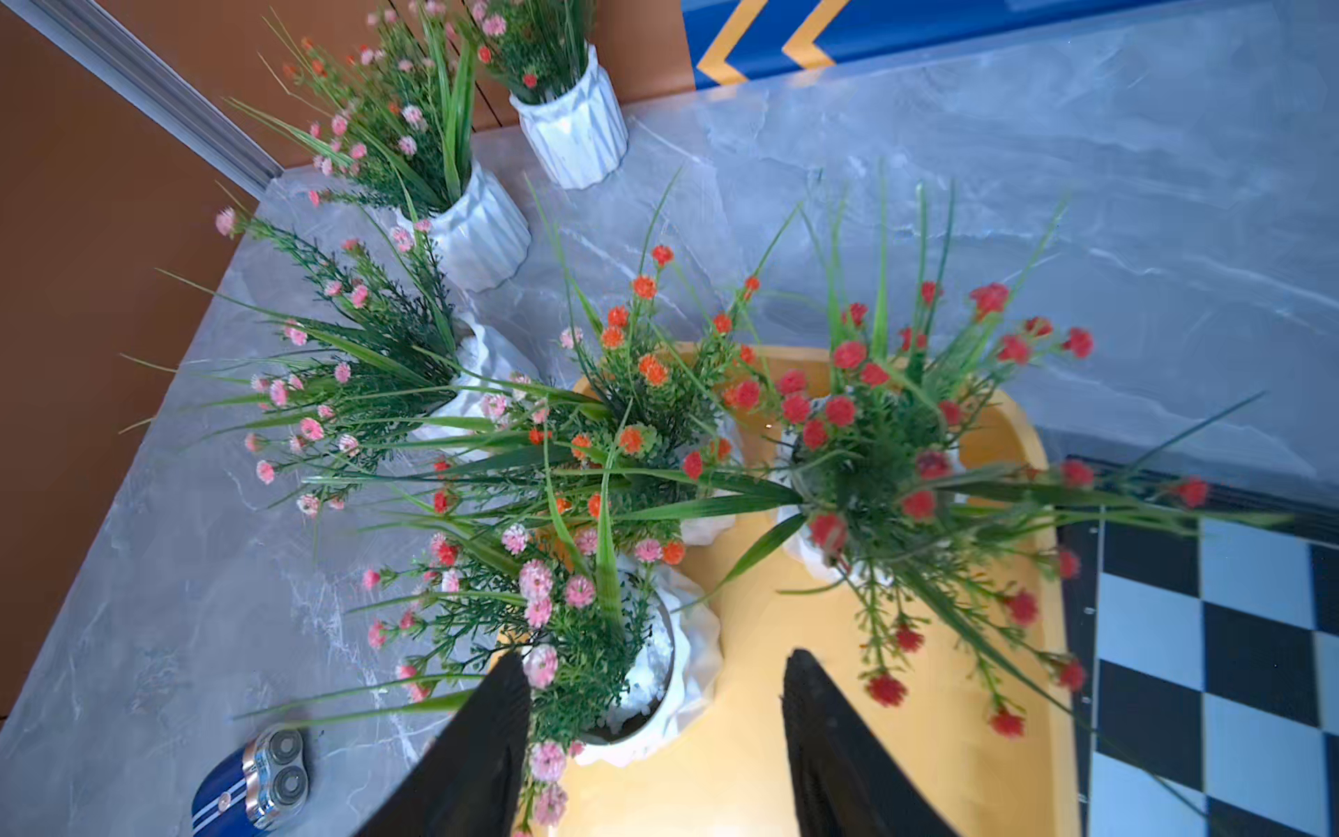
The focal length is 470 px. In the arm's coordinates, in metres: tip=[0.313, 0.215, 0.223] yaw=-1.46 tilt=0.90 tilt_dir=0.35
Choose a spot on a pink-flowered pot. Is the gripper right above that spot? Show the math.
Pink-flowered pot: at (699, 646)
Spot straight below the gripper: (756, 644)
Error right in the picture ~ -0.022 m
Error up in the picture ~ 0.000 m
Picture right, in the arm's axes = (cos(yaw), sin(yaw)) = (cos(-1.46), sin(-1.46)) = (0.111, -0.994)
Picture up, in the arm's axes = (-sin(yaw), cos(yaw)) = (0.994, 0.111)
Move = error right * picture right + error up * picture up = -0.022 * (0.111, -0.994) + 0.000 * (0.994, 0.111) = (-0.002, 0.022) m
Goal = tip + move = (0.313, 0.215) + (-0.002, 0.022) = (0.311, 0.237) m
Distance to move = sqrt((-0.002)**2 + 0.022**2) = 0.022 m
Lined up (within 0.02 m)? 0.022 >= 0.02, so no
